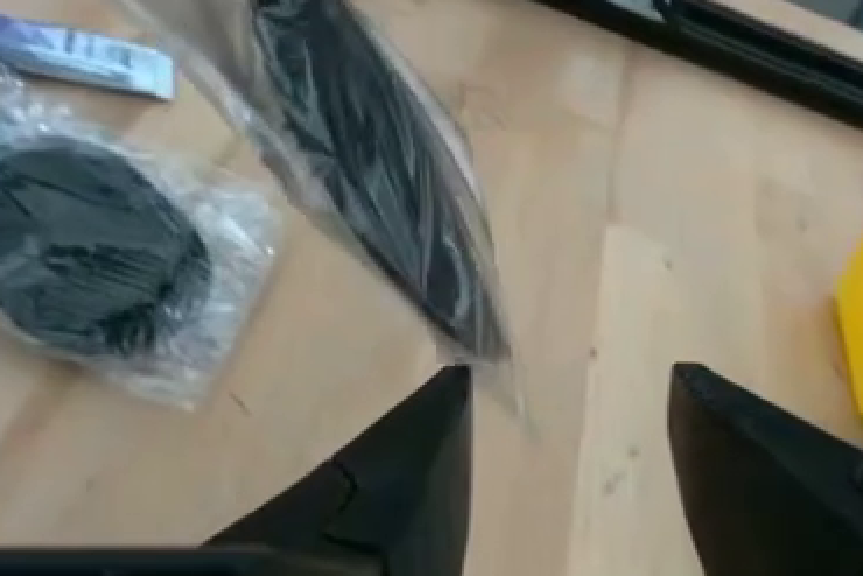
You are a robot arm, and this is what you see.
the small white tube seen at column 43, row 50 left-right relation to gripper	left
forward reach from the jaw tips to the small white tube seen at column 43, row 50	25.5 cm
